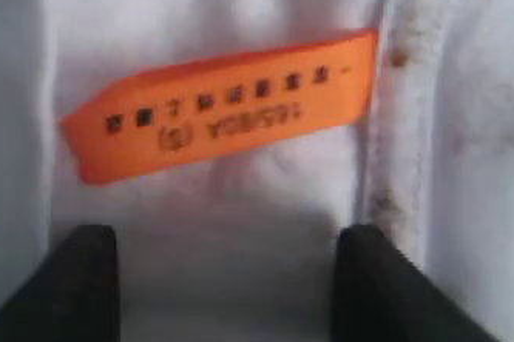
### If this photo were mirrored by mistake, on which side of the tag at (218,105) would the collar at (419,10) appear, right or left?
(A) right
(B) left
(B) left

### Trimming the image upward from its lower edge, which of the tag at (218,105) or the collar at (419,10) is the first to be trimmed off?
(A) the tag
(B) the collar
(A) the tag

### Trimming the picture strip by strip from its bottom, does the tag at (218,105) survive longer than the collar at (419,10)?
(A) no
(B) yes
(A) no

### In standard pixel coordinates, does the tag at (218,105) have a smaller x-coordinate than the collar at (419,10)?
(A) no
(B) yes
(B) yes

